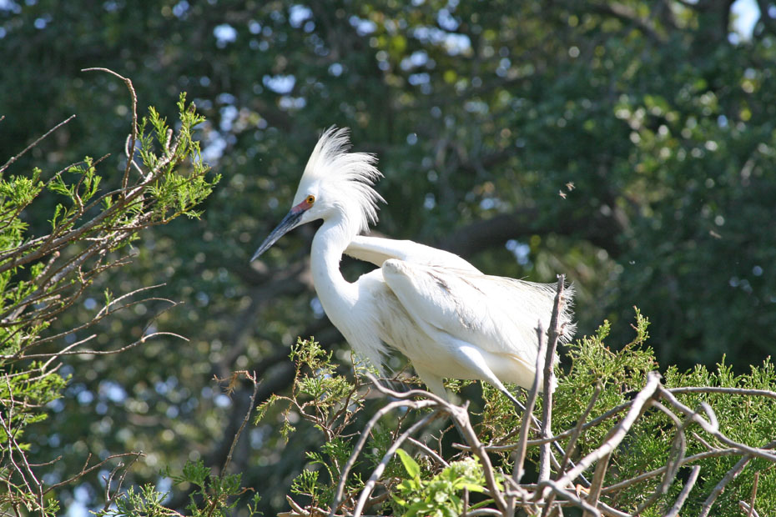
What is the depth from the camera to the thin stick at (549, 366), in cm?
960.9
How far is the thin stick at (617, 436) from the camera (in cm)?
873.7
